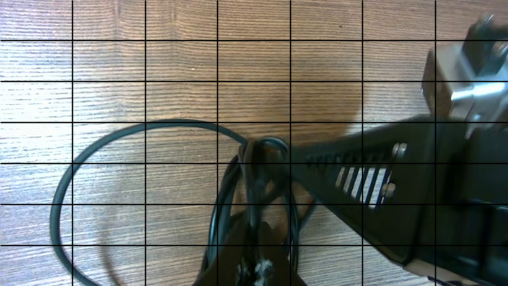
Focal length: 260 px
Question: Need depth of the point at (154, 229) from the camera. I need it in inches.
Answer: 6.8 inches

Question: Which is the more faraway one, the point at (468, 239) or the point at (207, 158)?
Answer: the point at (207, 158)

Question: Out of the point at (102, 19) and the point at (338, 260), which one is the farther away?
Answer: the point at (338, 260)

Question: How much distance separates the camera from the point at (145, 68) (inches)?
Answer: 6.8 inches

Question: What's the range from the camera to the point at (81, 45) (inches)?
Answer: 6.5 inches

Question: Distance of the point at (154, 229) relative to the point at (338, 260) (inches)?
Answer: 5.5 inches

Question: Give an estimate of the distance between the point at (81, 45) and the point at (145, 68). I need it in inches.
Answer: 1.6 inches

